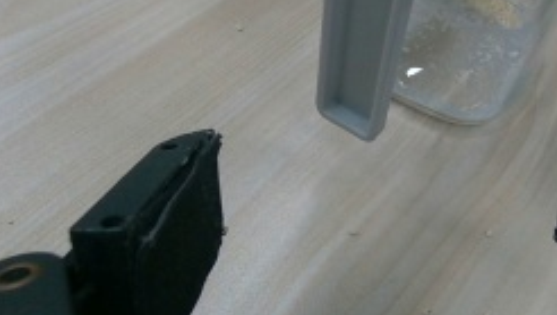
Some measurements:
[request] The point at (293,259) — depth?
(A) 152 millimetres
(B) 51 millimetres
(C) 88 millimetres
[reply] A
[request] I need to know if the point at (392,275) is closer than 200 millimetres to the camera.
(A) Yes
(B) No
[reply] A
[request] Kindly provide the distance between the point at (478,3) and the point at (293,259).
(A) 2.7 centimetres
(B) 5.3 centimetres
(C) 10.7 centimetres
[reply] C
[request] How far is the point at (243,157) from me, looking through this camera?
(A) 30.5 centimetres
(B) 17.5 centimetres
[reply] B
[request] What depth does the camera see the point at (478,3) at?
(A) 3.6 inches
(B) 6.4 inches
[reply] B
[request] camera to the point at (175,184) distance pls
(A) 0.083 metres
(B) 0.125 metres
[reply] A
